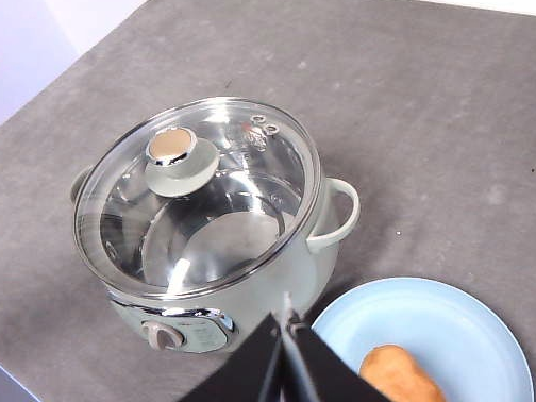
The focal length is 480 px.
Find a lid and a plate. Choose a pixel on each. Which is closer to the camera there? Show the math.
Lid: at (227, 205), depth ~ 57.5 cm
Plate: at (461, 342), depth ~ 44.6 cm
Depths: 44.6 < 57.5
Answer: plate
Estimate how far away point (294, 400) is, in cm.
10.5
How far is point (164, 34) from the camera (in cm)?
88.7
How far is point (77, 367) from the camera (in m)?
0.52
